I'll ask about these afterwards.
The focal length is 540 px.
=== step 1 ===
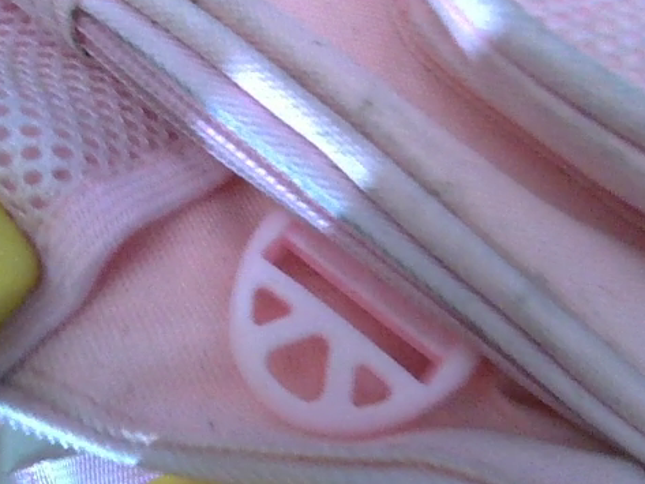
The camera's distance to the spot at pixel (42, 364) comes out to 3 inches.
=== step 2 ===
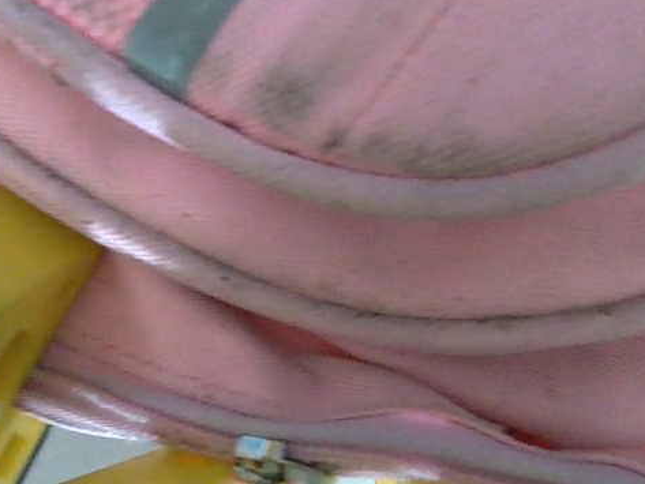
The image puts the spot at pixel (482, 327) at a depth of 3 inches.
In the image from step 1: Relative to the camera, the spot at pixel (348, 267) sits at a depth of 3 inches.
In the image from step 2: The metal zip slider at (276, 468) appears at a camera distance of 3 inches.
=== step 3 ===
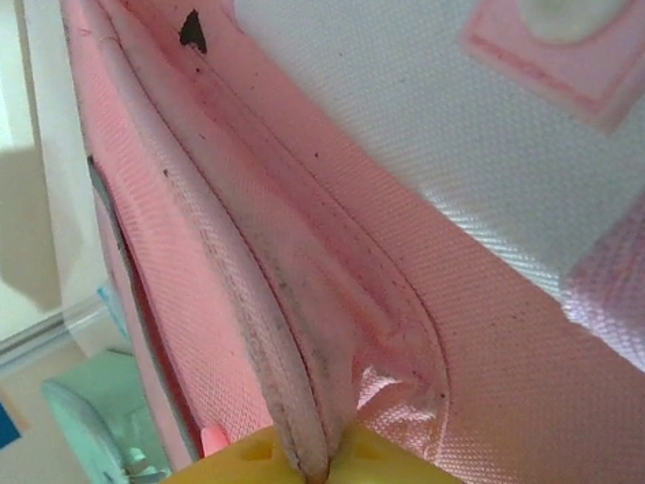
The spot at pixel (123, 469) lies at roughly 20 inches from the camera.
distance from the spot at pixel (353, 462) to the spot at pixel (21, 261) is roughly 29 inches
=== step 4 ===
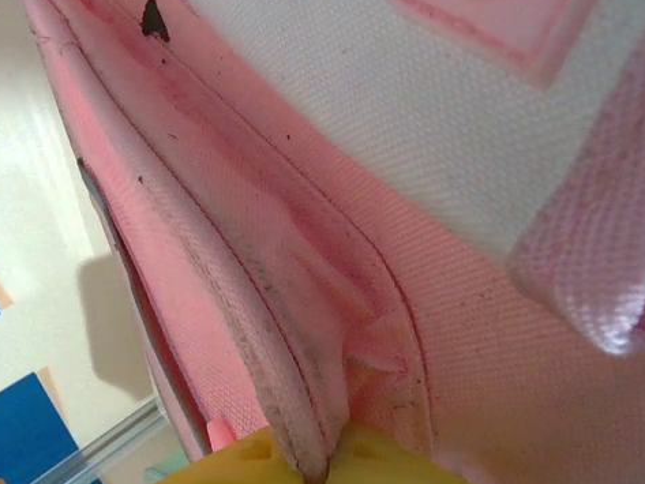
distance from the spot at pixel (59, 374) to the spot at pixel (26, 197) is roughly 12 inches
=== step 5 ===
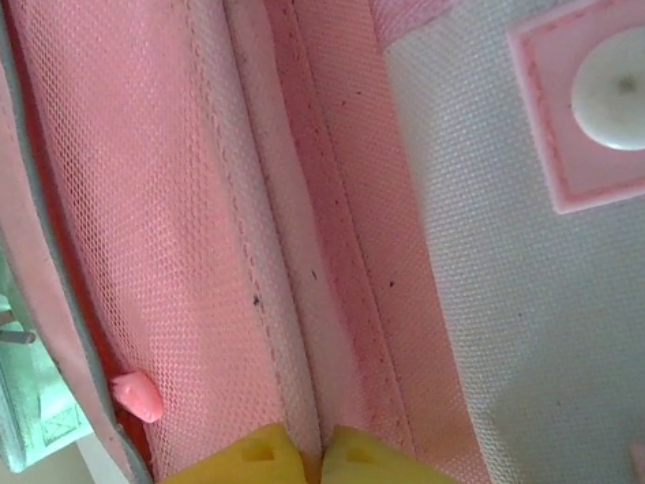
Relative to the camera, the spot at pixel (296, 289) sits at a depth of 3 inches.
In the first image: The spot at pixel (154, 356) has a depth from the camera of 3 inches.
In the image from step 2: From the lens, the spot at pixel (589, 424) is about 3 inches away.
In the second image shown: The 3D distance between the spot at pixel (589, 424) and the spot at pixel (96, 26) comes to 3 inches.
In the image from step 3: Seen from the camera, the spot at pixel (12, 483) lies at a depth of 29 inches.
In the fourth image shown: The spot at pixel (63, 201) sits 21 inches from the camera.
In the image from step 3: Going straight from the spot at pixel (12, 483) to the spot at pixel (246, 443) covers 33 inches.
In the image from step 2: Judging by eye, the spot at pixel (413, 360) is 3 inches from the camera.
